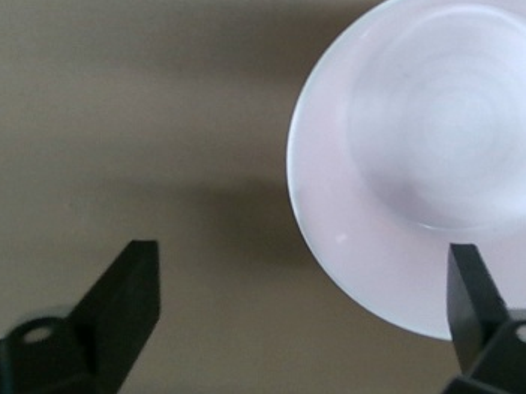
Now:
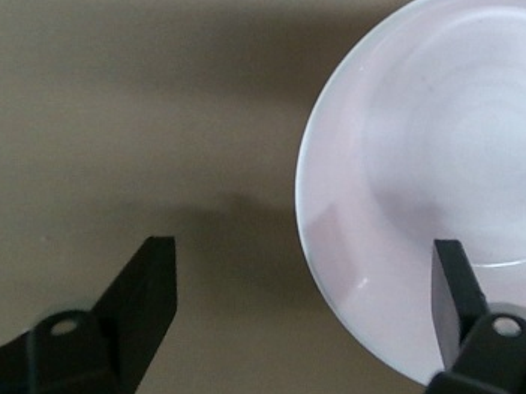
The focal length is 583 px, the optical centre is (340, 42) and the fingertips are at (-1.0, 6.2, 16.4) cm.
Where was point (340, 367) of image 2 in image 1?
[329, 315]
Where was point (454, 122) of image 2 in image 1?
[427, 104]
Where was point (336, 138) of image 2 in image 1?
[323, 118]
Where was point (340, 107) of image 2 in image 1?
[326, 91]
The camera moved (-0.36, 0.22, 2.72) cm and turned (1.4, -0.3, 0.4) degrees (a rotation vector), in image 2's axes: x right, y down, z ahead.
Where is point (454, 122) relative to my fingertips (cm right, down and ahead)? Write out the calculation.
In image 1: (427, 104)
Lens distortion: small
Corrected for the turn = (427, 104) rotated by (-1.4, 0.3, -0.4) degrees = (431, 118)
Disparity in x = 431 − 454 = -23 px
Pixels from centre = 431 − 340 = 91 px
Depth = (focal length × move right − pixels from centre × move ahead) / disparity = (583 × (-0.36) − 91 × 2.72) / (-23) = (-209.88 − 247.52) / (-23) = -457.4 / (-23) = 19.9 cm
Right of the camera = (x − centre x) × depth / focal length = (454 − 340) × 19.9 / 583 = 3.9 cm
Down from the camera = (y − centre y) × depth / focal length = (122 − 42) × 19.9 / 583 = 2.7 cm
Offset = (right, down, depth) − fingertips = (3.9, 2.7, 19.9) − (-1.0, 6.2, 16.4) = (4.9, -3.5, 3.5) cm
Between the fingers? no
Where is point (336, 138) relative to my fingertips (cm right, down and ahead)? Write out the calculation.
In image 1: (323, 118)
Lens distortion: small
Corrected for the turn = (323, 118) rotated by (-1.4, 0.3, -0.4) degrees = (327, 133)
Disparity in x = 327 − 336 = -9 px, too small to triangulate
Depth ≈ 18.3 cm
Right of the camera = (x − centre x) × depth / focal length = (336 − 340) × 18.3 / 583 = -0.1 cm
Down from the camera = (y − centre y) × depth / focal length = (138 − 42) × 18.3 / 583 = 3.0 cm
Offset = (right, down, depth) − fingertips = (-0.1, 3.0, 18.3) − (-1.0, 6.2, 16.4) = (0.9, -3.2, 1.9) cm
Between the fingers? no
